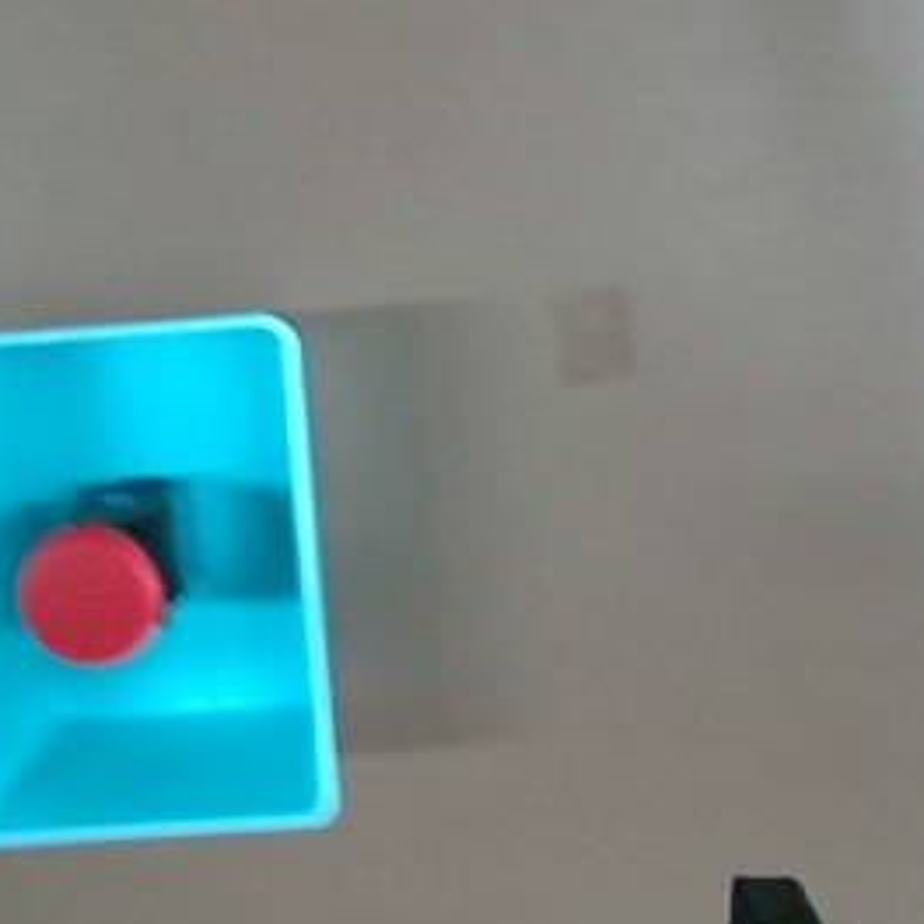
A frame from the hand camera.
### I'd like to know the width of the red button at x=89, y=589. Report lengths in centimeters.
I'd estimate 3.8 cm.

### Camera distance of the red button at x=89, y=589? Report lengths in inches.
Its depth is about 14.3 in.

